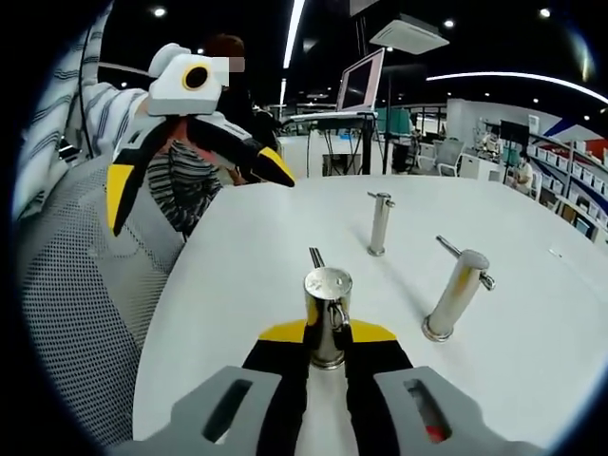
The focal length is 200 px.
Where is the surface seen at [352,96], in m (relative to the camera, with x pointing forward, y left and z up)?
(0.611, -0.130, 0.502)

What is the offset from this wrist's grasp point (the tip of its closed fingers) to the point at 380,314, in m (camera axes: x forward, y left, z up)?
(0.011, -0.043, 0.001)

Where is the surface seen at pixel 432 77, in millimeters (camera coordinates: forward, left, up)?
(3206, -2821, 3813)

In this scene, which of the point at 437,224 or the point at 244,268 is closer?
the point at 244,268

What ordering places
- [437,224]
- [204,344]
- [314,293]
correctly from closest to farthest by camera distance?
[314,293] < [204,344] < [437,224]

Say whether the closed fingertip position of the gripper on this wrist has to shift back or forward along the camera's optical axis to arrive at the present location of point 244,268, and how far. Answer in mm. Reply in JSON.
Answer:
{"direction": "forward", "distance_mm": 61}

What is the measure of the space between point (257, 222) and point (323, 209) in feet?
0.337

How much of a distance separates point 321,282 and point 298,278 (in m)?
0.094

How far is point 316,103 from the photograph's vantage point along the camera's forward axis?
4687mm

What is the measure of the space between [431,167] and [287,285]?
2743mm

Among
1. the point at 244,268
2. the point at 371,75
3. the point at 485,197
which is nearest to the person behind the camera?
the point at 244,268

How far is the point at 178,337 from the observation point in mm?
108

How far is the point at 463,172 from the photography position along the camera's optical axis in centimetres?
260.2

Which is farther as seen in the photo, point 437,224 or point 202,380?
point 437,224

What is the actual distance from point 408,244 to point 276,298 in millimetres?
159

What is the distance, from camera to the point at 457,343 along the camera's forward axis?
0.335 feet

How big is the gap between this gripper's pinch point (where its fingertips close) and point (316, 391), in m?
0.047

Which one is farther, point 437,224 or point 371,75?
point 371,75

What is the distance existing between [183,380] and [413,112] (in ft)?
21.441

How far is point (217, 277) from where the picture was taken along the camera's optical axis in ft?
0.563

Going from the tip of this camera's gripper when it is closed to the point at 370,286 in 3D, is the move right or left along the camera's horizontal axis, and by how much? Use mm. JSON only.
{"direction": "right", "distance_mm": 42}

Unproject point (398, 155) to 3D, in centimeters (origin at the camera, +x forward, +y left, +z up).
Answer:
(383.6, -172.6, 165.4)

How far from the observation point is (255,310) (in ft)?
0.463

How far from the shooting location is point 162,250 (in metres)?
0.189

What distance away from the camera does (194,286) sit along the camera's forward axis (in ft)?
0.520

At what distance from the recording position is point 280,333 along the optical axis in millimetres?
91

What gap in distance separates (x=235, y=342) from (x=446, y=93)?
6.779m
